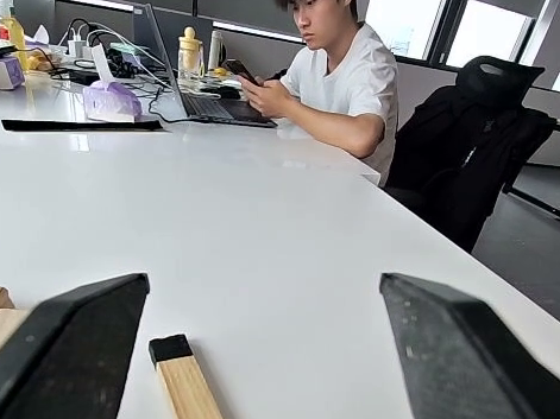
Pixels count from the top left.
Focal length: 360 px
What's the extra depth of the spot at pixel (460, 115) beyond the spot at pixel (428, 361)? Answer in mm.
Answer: 1138
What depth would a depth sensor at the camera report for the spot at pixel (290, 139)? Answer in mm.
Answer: 869
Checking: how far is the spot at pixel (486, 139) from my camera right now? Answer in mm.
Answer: 1116
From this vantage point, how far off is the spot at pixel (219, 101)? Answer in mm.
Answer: 1071
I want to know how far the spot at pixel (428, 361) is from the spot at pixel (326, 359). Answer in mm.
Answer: 193
